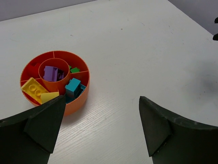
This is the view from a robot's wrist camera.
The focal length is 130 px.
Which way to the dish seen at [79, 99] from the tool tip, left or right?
Left
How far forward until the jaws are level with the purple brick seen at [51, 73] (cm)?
11.1 cm
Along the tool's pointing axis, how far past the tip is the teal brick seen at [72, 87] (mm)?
91 mm
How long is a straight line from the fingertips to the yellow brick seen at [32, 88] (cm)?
20.3 cm
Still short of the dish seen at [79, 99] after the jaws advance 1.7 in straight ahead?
Yes
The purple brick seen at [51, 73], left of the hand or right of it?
Left
